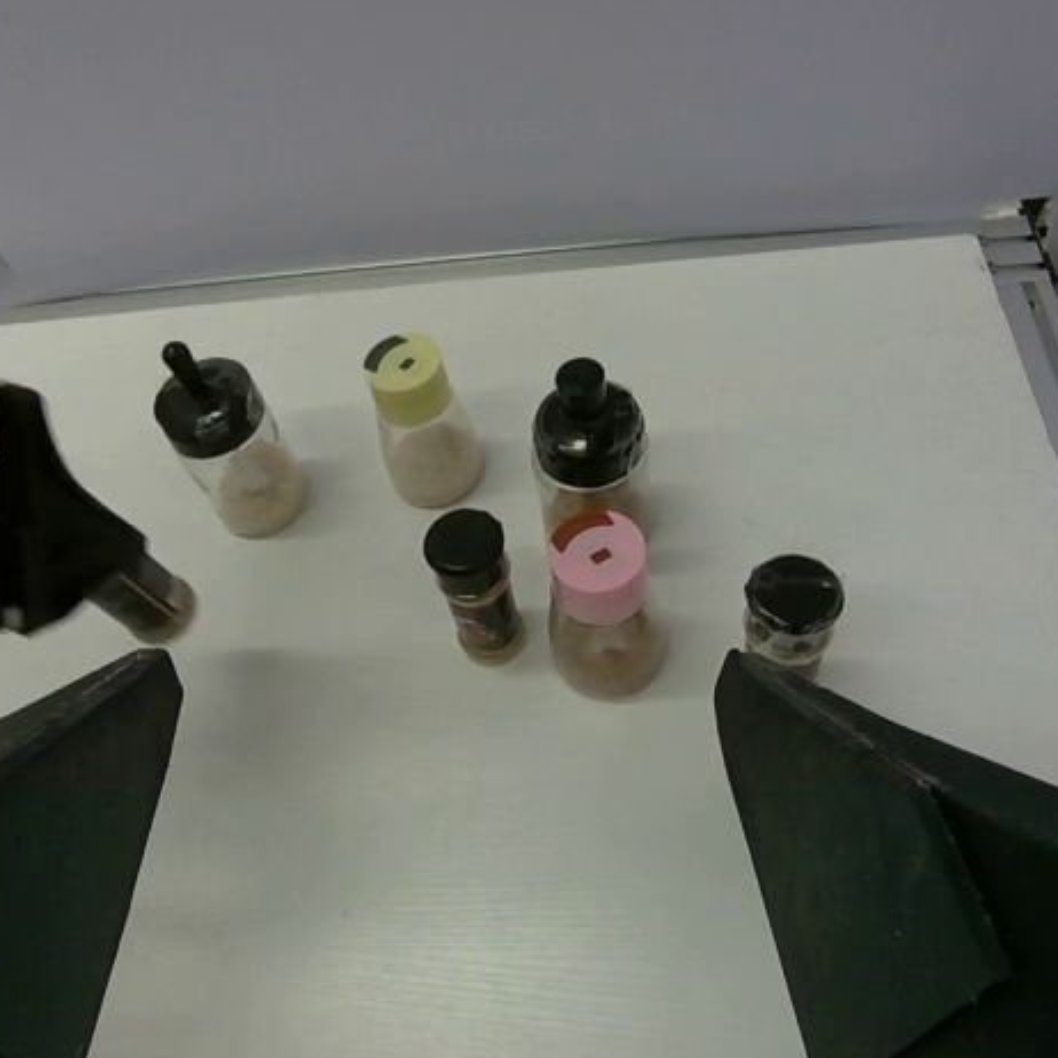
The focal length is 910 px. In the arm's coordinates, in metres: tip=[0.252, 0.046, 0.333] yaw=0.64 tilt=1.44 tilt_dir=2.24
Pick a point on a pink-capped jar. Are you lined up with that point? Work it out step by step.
Pink-capped jar: at (603, 601)
Where the gripper would land if it went straight down: (584, 970)
Error right in the picture ≈ 0.026 m
Error up in the picture ≈ 0.144 m
Picture right, in the arm's axes = (cos(yaw), sin(yaw)) = (cos(0.64), sin(0.64)) = (0.802, 0.597)
Picture up, in the arm's axes = (-sin(yaw), cos(yaw)) = (-0.597, 0.802)
Move = error right × picture right + error up × picture up = 0.026 × (0.802, 0.597) + 0.144 × (-0.597, 0.802) = (-0.065, 0.131) m
New position = tip + move = (0.252, 0.046) + (-0.065, 0.131) = (0.187, 0.177) m
Length of the move = √((-0.065)² + 0.131²) = 0.146 m
Lined up (within 0.02 m)? 0.146 ≥ 0.02, so no
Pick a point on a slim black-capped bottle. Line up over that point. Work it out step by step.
Slim black-capped bottle: at (472, 582)
Where the gripper would land if it went straight down: (584, 970)
Error right in the picture ≈ -0.036 m
Error up in the picture ≈ 0.163 m
Picture right, in the arm's axes = (cos(yaw), sin(yaw)) = (cos(0.64), sin(0.64)) = (0.802, 0.597)
Picture up, in the arm's axes = (-sin(yaw), cos(yaw)) = (-0.597, 0.802)
Move = error right × picture right + error up × picture up = -0.036 × (0.802, 0.597) + 0.163 × (-0.597, 0.802) = (-0.126, 0.109) m
New position = tip + move = (0.252, 0.046) + (-0.126, 0.109) = (0.126, 0.155) m
Length of the move = √((-0.126)² + 0.109²) = 0.167 m
Lined up before the move (within 0.02 m)? 0.167 ≥ 0.02, so no
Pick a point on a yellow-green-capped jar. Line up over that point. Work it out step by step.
Yellow-green-capped jar: at (415, 417)
Where the gripper would land if it went straight down: (584, 970)
Error right in the picture ≈ -0.071 m
Error up in the picture ≈ 0.283 m
Picture right, in the arm's axes = (cos(yaw), sin(yaw)) = (cos(0.64), sin(0.64)) = (0.802, 0.597)
Picture up, in the arm's axes = (-sin(yaw), cos(yaw)) = (-0.597, 0.802)
Move = error right × picture right + error up × picture up = -0.071 × (0.802, 0.597) + 0.283 × (-0.597, 0.802) = (-0.226, 0.185) m
New position = tip + move = (0.252, 0.046) + (-0.226, 0.185) = (0.026, 0.231) m
Length of the move = √((-0.226)² + 0.185²) = 0.292 m
Lined up before the move (within 0.02 m)? 0.292 ≥ 0.02, so no
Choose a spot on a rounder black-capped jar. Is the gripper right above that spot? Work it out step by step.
Rounder black-capped jar: at (587, 440)
Where the gripper would land if it went straight down: (584, 970)
Error right in the picture ≈ 0.026 m
Error up in the picture ≈ 0.231 m
Picture right, in the arm's axes = (cos(yaw), sin(yaw)) = (cos(0.64), sin(0.64)) = (0.802, 0.597)
Picture up, in the arm's axes = (-sin(yaw), cos(yaw)) = (-0.597, 0.802)
Move = error right × picture right + error up × picture up = 0.026 × (0.802, 0.597) + 0.231 × (-0.597, 0.802) = (-0.117, 0.201) m
New position = tip + move = (0.252, 0.046) + (-0.117, 0.201) = (0.135, 0.247) m
Length of the move = √((-0.117)² + 0.201²) = 0.233 m
Lined up (within 0.02 m)? 0.233 ≥ 0.02, so no
